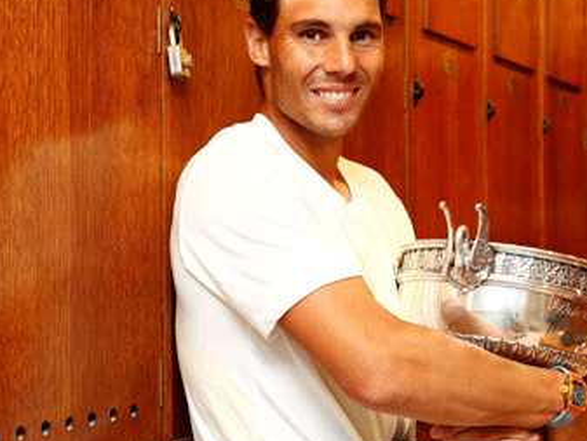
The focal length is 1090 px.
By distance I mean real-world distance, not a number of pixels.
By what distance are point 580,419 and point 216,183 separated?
61 centimetres

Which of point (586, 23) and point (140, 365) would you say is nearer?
point (140, 365)

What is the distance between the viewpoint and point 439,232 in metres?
2.36

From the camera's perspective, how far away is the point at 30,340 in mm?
1371

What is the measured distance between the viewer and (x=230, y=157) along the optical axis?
1421 millimetres

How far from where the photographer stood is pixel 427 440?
7.38ft

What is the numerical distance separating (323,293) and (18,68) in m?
0.47

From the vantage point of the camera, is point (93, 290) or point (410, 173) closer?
point (93, 290)

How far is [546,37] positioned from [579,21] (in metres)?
0.28

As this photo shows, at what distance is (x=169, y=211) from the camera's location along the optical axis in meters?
1.60

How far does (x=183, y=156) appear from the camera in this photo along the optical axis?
1637mm

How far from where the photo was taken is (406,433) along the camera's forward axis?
1.62 meters

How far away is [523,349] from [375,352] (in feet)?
0.77

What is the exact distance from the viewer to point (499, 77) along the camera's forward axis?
103 inches

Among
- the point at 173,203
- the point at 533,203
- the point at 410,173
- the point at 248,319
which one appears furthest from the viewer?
the point at 533,203

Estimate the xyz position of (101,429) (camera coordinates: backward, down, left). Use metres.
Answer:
(-1.49, 0.29, 0.26)

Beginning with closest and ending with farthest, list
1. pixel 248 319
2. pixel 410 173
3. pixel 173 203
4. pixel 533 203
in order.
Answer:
pixel 248 319
pixel 173 203
pixel 410 173
pixel 533 203

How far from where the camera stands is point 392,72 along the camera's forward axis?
215 cm

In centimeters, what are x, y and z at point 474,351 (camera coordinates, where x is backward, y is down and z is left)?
(-134, 16, -23)

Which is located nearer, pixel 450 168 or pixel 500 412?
pixel 500 412

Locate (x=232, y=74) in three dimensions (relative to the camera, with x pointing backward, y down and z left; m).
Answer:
(-1.73, -0.23, 0.10)

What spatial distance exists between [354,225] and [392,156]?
596 millimetres

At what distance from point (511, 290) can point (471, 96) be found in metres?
1.19
